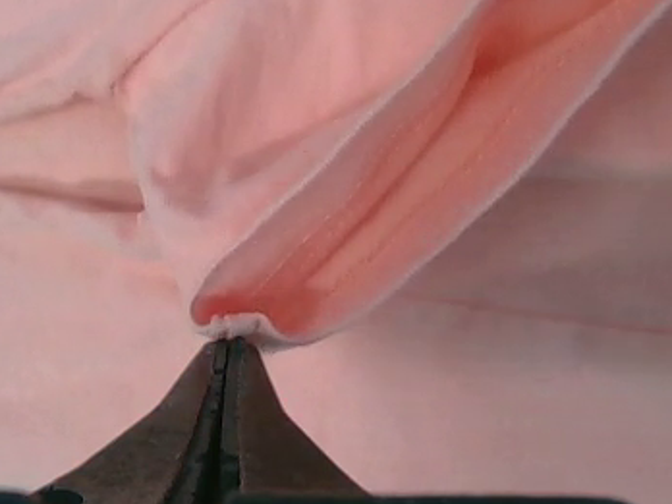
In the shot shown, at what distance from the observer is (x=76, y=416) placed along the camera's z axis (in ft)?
0.715

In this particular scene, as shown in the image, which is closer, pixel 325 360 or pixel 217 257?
pixel 217 257

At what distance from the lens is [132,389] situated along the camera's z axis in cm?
21.3

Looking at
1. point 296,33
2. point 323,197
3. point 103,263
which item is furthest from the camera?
point 103,263

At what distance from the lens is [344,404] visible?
0.671 feet

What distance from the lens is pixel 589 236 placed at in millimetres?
186

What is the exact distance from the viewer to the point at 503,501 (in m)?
0.034

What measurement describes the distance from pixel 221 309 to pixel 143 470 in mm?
76

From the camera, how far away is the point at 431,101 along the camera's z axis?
162 mm

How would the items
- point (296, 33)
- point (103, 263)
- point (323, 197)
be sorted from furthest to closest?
point (103, 263)
point (296, 33)
point (323, 197)

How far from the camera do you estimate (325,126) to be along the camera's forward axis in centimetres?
18.1

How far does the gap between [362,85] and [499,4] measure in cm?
3.8

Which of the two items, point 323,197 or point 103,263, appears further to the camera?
point 103,263

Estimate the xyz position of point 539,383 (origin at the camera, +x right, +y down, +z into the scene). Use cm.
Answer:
(5.1, 3.3, 19.6)

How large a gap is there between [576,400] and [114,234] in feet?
0.418

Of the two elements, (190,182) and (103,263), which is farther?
(103,263)

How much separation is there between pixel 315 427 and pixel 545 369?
0.062 meters

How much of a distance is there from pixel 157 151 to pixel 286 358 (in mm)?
66

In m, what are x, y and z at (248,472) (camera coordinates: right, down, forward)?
(-0.010, 0.024, 0.083)

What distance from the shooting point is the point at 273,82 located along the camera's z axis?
0.602 ft

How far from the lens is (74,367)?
0.214m

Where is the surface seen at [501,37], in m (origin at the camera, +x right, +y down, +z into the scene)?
(0.034, -0.045, 0.164)

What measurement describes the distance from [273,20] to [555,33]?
0.064 meters
